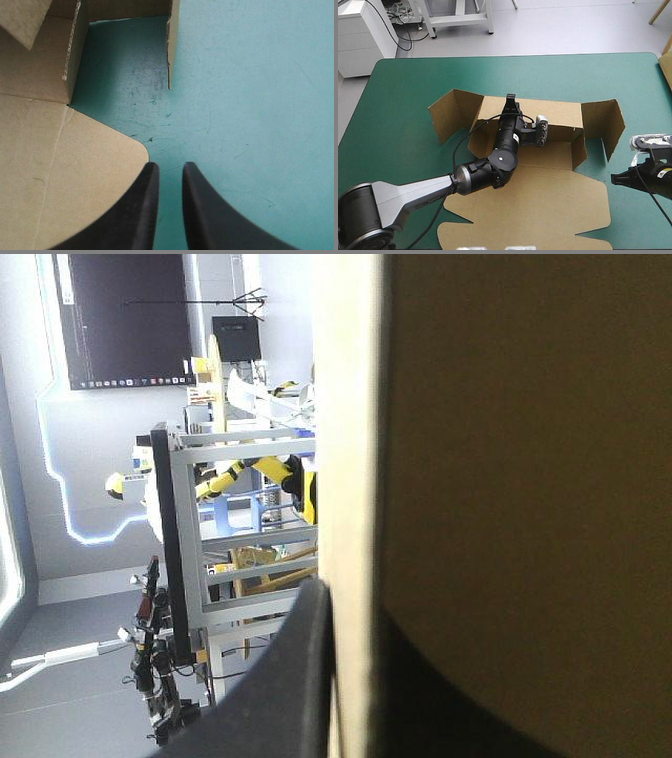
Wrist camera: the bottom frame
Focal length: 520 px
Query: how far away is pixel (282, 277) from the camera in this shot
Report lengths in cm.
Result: 497.0 centimetres
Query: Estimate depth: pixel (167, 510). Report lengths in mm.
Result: 2000 millimetres
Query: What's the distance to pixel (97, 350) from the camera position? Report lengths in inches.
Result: 225.4 inches
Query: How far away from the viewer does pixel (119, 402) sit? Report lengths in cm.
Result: 586.4 centimetres
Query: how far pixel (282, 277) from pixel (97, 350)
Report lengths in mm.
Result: 2279 millimetres
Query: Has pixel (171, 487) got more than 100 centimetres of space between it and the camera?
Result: Yes
